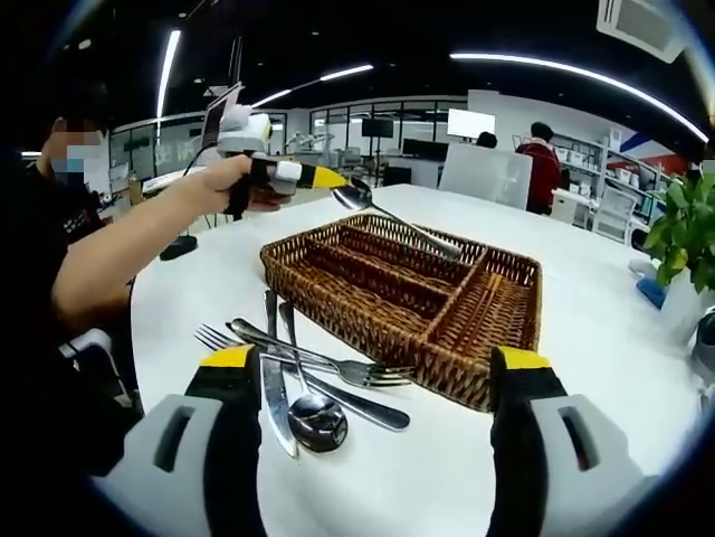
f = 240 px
Prompt: Estimate the real-world distance between the surface at (393,62) and the surface at (364,168).
(a) 1.48 m
(b) 2.50 m
(c) 0.88 m
Response: (b) 2.50 m

Prompt: Report the depth value at the surface at (506,128).
(a) 8.06 m
(b) 1.79 m
(c) 17.09 m
(d) 3.80 m
Response: (d) 3.80 m

Prompt: Can you tell how far the surface at (378,112) is from the camera?
(a) 9.87 m
(b) 5.20 m
(c) 2.74 m
(d) 1.44 m
Response: (b) 5.20 m

Prompt: At what distance from the camera does the surface at (364,168) appear?
(a) 5.16 m
(b) 27.11 m
(c) 8.97 m
(d) 15.60 m
Response: (a) 5.16 m

Prompt: Say which is nearer to the lens: the surface at (345,195) or the surface at (440,116).
(a) the surface at (440,116)
(b) the surface at (345,195)
Response: (b) the surface at (345,195)

Prompt: Please report how much more distance separates the camera from the surface at (393,62) than from the surface at (453,55).
(a) 1.59 m
(b) 0.82 m
(c) 5.99 m
(d) 3.09 m
Response: (b) 0.82 m

